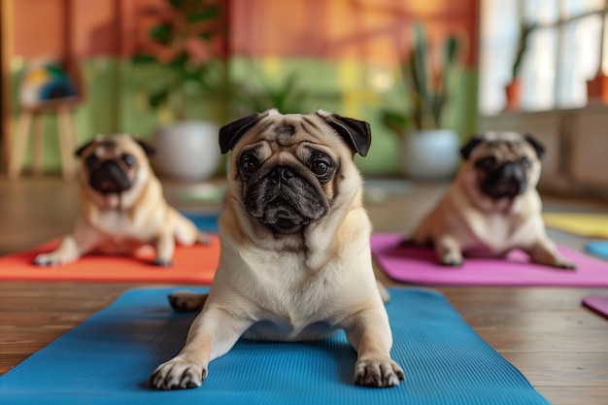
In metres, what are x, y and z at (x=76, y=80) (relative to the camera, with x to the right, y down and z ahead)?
(-3.24, -1.74, 9.16)

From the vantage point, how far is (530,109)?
8.16m

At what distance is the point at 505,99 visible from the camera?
8.55 m

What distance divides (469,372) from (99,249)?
89.2 inches

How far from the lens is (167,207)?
3379mm

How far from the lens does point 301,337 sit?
69.3 inches

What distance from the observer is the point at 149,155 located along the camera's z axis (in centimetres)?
324

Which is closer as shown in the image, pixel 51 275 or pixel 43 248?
pixel 51 275

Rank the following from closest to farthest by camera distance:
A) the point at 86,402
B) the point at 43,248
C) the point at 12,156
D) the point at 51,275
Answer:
the point at 86,402
the point at 51,275
the point at 43,248
the point at 12,156

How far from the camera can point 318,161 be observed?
5.34 ft

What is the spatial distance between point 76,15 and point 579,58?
260 inches

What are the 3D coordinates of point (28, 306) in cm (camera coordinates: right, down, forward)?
(-95, 36, 223)

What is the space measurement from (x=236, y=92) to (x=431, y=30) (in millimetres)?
2979

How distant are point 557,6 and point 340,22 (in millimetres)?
2977

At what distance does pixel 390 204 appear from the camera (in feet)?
19.5

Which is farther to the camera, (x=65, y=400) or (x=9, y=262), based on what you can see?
(x=9, y=262)

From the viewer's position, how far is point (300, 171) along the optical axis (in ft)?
5.25

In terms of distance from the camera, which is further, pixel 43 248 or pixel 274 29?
pixel 274 29

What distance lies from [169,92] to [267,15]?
1.83 meters

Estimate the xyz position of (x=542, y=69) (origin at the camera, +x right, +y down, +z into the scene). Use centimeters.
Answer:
(295, -165, 798)

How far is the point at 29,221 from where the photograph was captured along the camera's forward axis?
14.9ft

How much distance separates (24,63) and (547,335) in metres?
8.94

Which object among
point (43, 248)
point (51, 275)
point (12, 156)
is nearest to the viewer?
point (51, 275)
